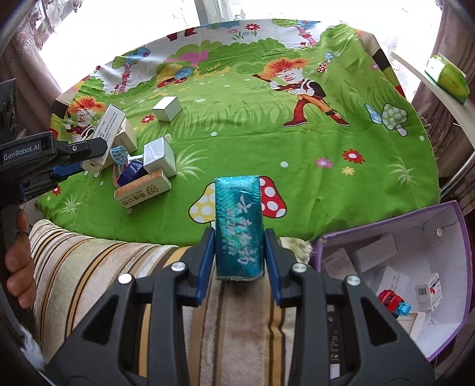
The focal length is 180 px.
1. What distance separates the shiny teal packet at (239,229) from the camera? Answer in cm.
11.1 cm
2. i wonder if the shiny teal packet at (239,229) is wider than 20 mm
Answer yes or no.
Yes
